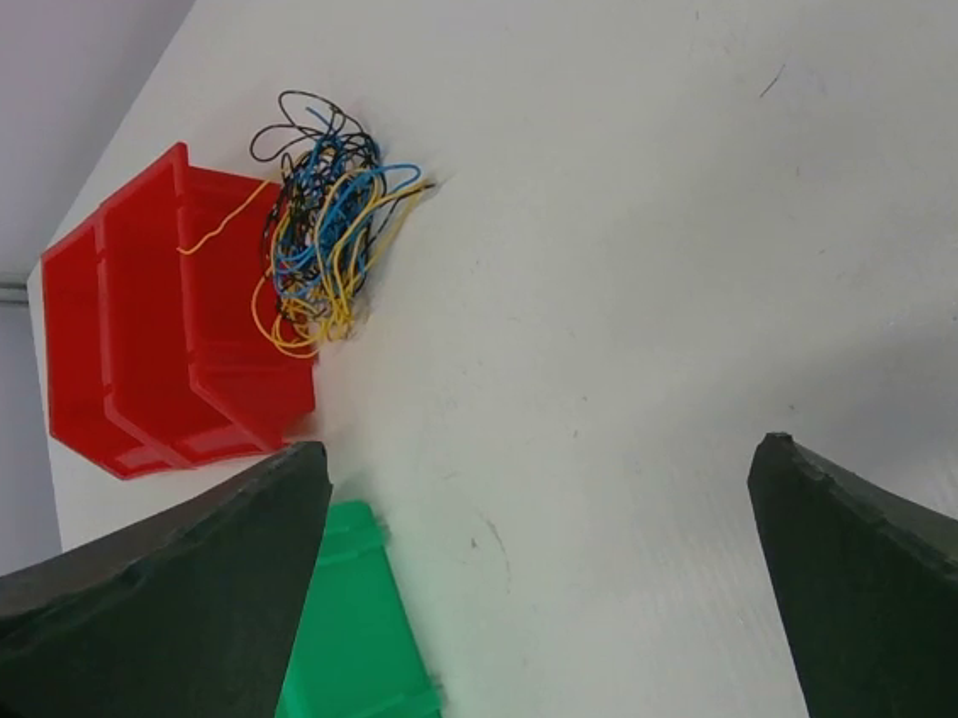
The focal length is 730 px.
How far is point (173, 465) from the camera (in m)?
0.496
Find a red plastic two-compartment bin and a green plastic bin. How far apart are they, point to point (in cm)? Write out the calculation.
Red plastic two-compartment bin: at (167, 343), depth ≈ 49.0 cm
Green plastic bin: at (356, 713), depth ≈ 34.1 cm
Gap in the image plane ≈ 24.3 cm
Depth gap = 49.0 - 34.1 = 14.9 cm
Distance = √(gap in the image plane² + depth gap²) = √(24.3² + 14.9²) = 28.5 cm
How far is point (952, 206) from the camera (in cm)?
23.1
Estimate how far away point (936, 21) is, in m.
0.235
